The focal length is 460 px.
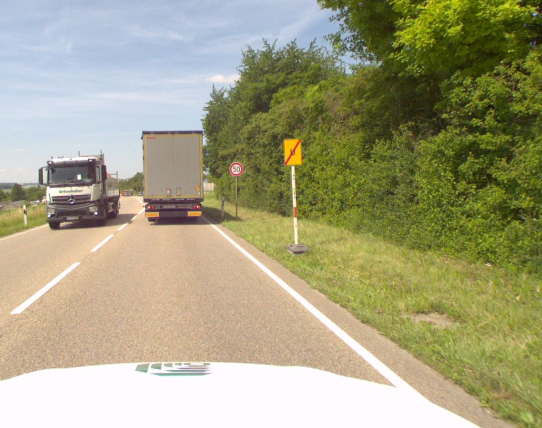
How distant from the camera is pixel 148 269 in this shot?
8.63 meters

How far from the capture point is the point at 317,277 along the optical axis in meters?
8.02

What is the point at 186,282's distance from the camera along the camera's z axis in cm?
751

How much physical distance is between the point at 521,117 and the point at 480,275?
411cm

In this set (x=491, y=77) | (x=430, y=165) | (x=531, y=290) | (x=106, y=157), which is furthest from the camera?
(x=106, y=157)

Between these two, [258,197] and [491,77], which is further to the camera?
[258,197]

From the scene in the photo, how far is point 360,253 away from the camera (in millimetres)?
10513

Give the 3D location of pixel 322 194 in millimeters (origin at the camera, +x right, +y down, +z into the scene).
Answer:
(1630, -690, 17121)

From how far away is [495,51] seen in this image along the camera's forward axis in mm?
10378

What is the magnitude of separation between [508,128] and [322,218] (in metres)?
8.04

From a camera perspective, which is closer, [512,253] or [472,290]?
[472,290]

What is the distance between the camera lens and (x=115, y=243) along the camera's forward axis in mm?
12546

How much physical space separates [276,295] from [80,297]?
280cm

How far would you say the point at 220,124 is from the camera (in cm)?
4975

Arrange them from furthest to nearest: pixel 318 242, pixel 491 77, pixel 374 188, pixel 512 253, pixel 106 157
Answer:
pixel 106 157, pixel 374 188, pixel 318 242, pixel 491 77, pixel 512 253

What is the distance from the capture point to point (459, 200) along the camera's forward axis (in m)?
9.96

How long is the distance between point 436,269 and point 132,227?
41.3 ft

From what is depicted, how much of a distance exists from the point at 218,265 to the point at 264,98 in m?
34.8

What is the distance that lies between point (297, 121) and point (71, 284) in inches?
612

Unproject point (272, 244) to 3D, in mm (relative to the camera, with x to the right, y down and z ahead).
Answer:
(-64, 750, 11798)

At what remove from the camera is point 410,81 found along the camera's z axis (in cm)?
1526

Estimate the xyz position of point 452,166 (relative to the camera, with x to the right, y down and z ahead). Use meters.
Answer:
(3.43, -0.96, 10.20)

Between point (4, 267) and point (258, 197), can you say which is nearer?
point (4, 267)
